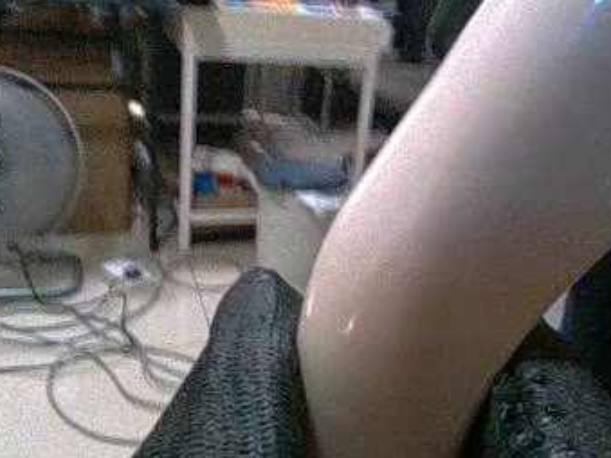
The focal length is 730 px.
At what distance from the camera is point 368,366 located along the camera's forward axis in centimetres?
7.1

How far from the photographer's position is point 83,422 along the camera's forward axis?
1275mm

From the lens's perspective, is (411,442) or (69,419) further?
(69,419)

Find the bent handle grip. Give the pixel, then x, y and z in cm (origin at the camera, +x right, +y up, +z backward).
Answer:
(541, 204), at (2.1, 0.2, -6.6)

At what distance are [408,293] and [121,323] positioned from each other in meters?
1.582

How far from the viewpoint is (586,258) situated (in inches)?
2.78

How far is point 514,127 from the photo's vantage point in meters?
0.066

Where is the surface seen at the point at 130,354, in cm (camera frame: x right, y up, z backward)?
(-35.6, -25.7, -148.0)

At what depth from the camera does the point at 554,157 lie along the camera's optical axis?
0.214 ft

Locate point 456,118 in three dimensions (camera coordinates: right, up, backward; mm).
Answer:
(14, 10, -69)

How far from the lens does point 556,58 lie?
6.5 cm

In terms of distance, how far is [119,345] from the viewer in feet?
4.956

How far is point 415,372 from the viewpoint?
2.74 inches

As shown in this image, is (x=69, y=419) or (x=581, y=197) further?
(x=69, y=419)

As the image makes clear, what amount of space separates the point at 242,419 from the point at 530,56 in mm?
42
